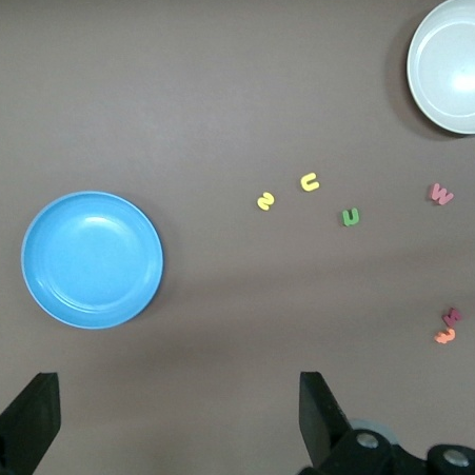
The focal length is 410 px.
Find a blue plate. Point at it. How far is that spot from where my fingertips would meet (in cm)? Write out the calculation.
Where the fingertips would meet: at (180, 381), depth: about 16.4 cm
Blue plate: at (92, 259), depth: about 59.6 cm
Ahead = object depth - fingertip depth = 59.6 - 16.4 = 43.2 cm
Right of the fingertips: about -15.7 cm
Down from the fingertips: about -1.4 cm
Distance = sqrt(ahead^2 + right^2 + down^2) = sqrt(43.2^2 + (-15.7)^2 + (-1.4)^2) = 46.0 cm
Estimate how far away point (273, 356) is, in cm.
63.3
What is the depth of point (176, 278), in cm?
61.4
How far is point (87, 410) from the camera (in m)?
0.62
